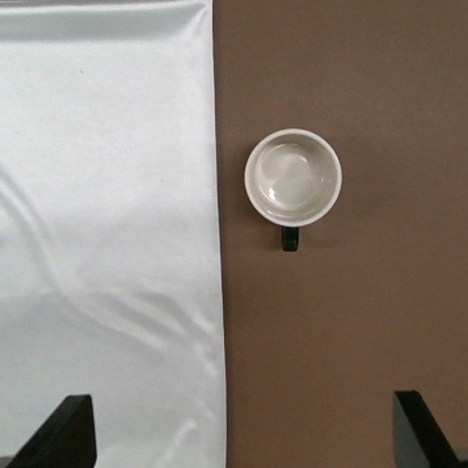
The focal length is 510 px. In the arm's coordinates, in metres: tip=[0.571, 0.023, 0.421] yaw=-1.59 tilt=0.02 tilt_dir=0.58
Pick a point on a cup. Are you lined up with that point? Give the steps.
Cup: pixel (294, 171)
Where the gripper would land: (269, 230)
Error right in the image ≈ 0.030 m
Error up in the image ≈ 0.068 m
Image right, in the arm's axes = (cos(yaw), sin(yaw)) = (cos(-1.59), sin(-1.59)) = (-0.019, -1.000)
Image up, in the arm's axes = (-sin(yaw), cos(yaw)) = (1.000, -0.019)
Move = error right × image right + error up × image up = 0.030 × (-0.019, -1.000) + 0.068 × (1.000, -0.019) = (0.067, -0.031) m
Target = tip + move = (0.571, 0.023) + (0.067, -0.031) = (0.638, -0.008) m
Distance to move = √(0.067² + (-0.031)²) = 0.074 m
Lined up (within 0.02 m)? 0.074 ≥ 0.02, so no
